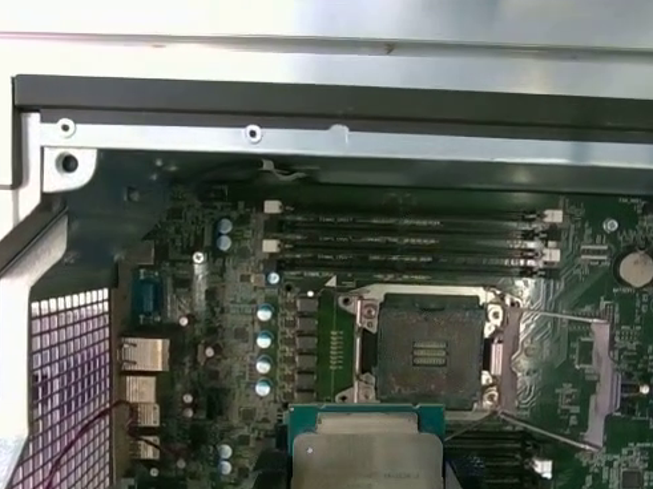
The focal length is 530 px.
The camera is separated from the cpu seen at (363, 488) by 5.6 inches.
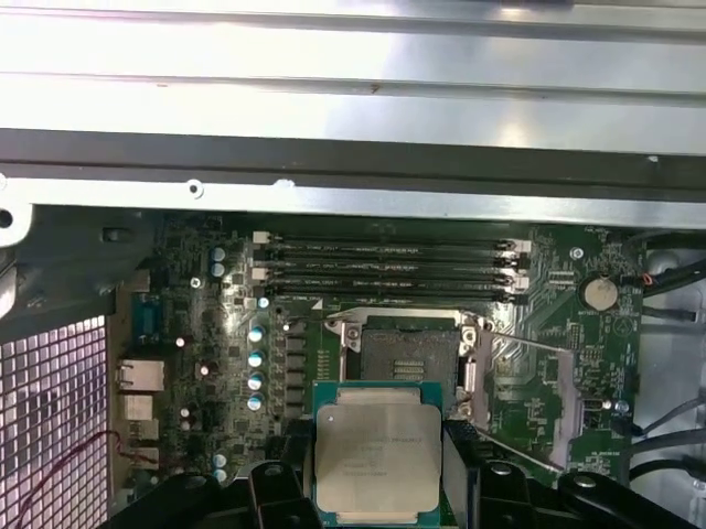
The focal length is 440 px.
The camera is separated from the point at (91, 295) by 7.4 inches.
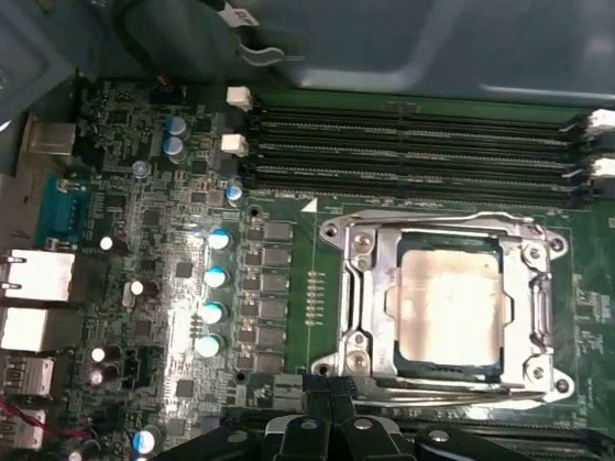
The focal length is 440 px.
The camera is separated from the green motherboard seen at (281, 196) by 7.3 inches.
